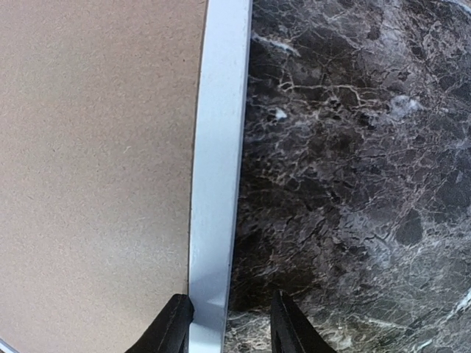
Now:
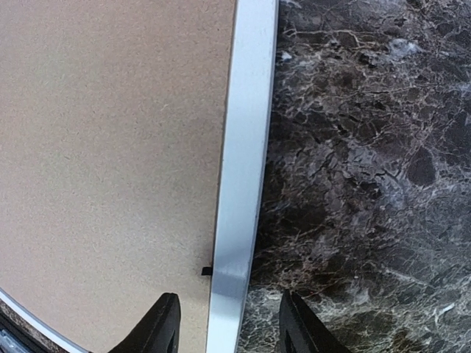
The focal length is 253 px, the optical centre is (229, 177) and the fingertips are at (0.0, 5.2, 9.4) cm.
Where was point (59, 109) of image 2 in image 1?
[19, 145]
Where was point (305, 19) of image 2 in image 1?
[303, 70]
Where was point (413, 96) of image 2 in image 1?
[410, 158]
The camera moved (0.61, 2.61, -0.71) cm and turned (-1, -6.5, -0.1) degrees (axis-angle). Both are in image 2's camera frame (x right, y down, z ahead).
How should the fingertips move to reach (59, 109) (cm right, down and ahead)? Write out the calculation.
Same point in image 1: (19, 145)
Lens distortion: too large to triangulate
Depth ≈ 12.7 cm
Right of the camera ≈ -10.4 cm
Down from the camera ≈ -4.1 cm
Offset = (right, down, depth) - fingertips = (-10.4, -4.1, 12.7) - (0.0, 5.2, 9.4) = (-10.4, -9.3, 3.3) cm
If I closed now, would that point be between the fingertips? no
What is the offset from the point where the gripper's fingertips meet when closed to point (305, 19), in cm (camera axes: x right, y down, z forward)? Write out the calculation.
Same point in image 1: (303, 70)
Lens distortion: too large to triangulate
Depth ≈ 9.3 cm
Right of the camera ≈ 3.4 cm
Down from the camera ≈ -7.0 cm
Offset = (right, down, depth) - fingertips = (3.4, -7.0, 9.3) - (0.0, 5.2, 9.4) = (3.4, -12.2, -0.1) cm
If I closed now, would that point be between the fingertips? no
